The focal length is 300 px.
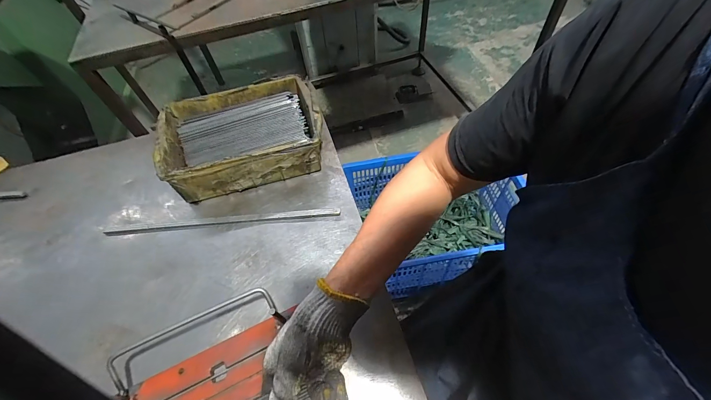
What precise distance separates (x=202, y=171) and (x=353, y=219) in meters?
0.229

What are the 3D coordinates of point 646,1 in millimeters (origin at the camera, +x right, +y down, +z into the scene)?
(175, -119, 183)

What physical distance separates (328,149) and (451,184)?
10.17 inches

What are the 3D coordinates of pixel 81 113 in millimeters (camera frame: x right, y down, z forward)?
(-1344, -426, 1493)

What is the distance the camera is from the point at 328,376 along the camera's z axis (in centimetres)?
30.9

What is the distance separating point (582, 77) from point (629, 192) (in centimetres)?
8.2

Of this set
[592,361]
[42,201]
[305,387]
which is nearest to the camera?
[592,361]

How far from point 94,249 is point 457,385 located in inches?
22.94

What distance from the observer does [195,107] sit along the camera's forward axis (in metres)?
0.535

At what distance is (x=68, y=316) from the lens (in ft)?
1.307

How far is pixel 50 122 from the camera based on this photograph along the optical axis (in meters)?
1.483

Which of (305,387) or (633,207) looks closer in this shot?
(633,207)

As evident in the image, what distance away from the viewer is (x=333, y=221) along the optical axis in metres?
0.462

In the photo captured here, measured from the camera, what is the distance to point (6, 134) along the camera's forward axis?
4.738 feet

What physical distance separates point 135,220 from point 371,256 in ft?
1.270

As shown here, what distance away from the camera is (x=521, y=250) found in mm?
282

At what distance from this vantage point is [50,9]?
1169 mm

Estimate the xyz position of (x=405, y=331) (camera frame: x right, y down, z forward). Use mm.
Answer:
(80, 210, 484)

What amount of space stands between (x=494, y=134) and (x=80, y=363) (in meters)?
0.532

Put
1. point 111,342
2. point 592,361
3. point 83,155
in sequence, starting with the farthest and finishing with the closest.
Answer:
point 83,155
point 111,342
point 592,361

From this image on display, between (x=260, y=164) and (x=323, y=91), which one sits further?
(x=323, y=91)

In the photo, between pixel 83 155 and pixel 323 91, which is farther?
pixel 323 91

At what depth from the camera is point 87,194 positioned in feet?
1.696
